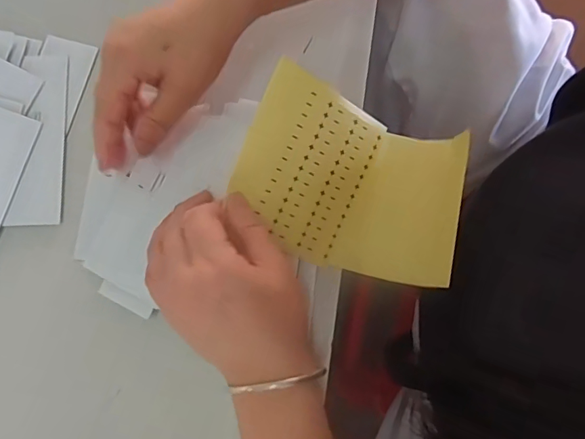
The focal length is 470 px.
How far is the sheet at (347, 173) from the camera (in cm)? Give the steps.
Opposite edges: (244, 139), (457, 227)
Real span ≈ 16.0 cm
Span in the image = √((457 − 244)² + (227 − 139)²) = 230 px
Depth = focal length × real span ÷ span in the image = 470 × 16.0 ÷ 230 = 32.7 cm
